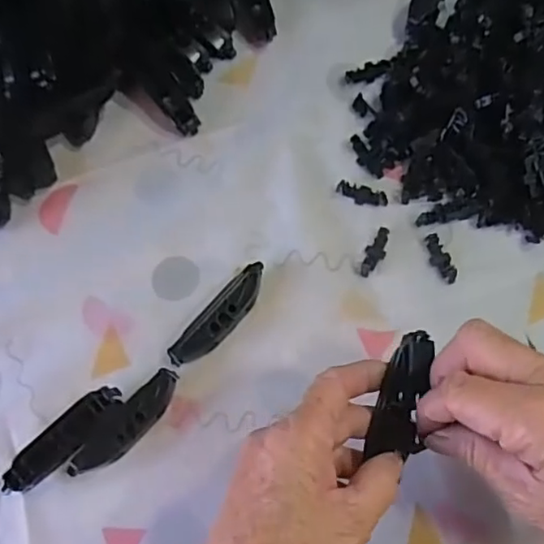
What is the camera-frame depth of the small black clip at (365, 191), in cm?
40.7
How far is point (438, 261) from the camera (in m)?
0.386
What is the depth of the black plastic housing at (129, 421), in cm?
35.8
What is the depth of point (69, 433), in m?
0.346
